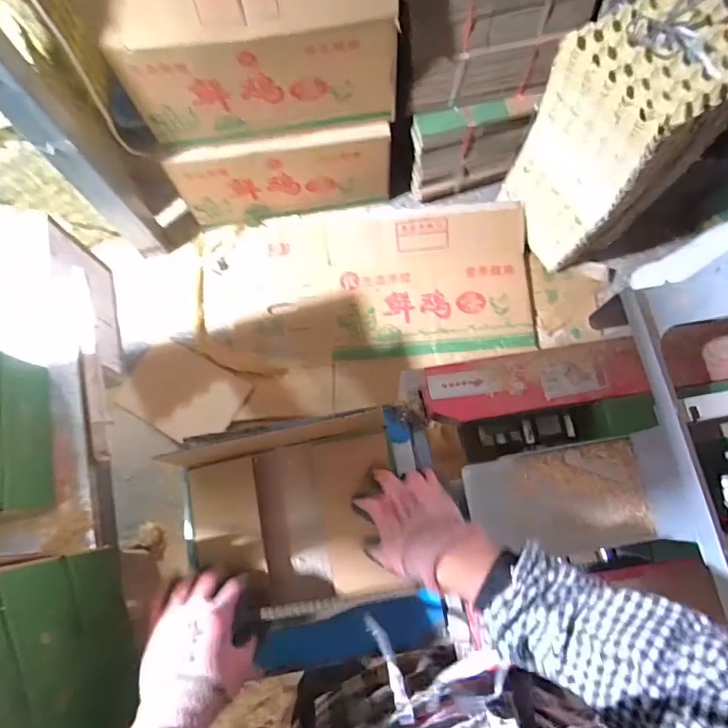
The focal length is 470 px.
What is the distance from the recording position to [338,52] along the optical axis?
3.562 ft

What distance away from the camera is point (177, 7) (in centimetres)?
94.5

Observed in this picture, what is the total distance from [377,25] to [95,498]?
1.06 meters

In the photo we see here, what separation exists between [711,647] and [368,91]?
1279mm

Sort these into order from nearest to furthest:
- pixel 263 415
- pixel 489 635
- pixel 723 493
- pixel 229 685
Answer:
1. pixel 489 635
2. pixel 229 685
3. pixel 723 493
4. pixel 263 415

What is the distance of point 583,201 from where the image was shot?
1.21 meters

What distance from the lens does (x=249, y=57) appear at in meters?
1.04

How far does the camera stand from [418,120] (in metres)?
1.33

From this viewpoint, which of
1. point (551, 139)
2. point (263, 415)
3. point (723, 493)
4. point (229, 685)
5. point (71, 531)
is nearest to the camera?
point (229, 685)

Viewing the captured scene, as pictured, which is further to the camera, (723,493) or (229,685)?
(723,493)

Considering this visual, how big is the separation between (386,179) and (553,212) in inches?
20.22

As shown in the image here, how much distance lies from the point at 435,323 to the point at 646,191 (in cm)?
63.1

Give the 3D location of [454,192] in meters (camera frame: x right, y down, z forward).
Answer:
(0.305, -0.568, 1.590)

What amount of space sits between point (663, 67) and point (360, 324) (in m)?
0.92

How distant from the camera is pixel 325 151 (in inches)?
53.38

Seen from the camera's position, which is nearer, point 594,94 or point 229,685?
point 229,685

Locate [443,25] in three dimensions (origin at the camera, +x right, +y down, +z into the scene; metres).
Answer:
(0.182, -0.765, 1.095)

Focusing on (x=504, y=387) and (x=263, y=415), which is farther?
(x=263, y=415)

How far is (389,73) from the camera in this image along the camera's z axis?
116.6 cm

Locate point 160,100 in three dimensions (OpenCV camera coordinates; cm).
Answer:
(-47.5, -61.6, 115.0)

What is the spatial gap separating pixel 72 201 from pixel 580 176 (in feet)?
4.59

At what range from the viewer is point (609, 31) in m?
0.99

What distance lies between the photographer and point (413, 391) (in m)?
0.69
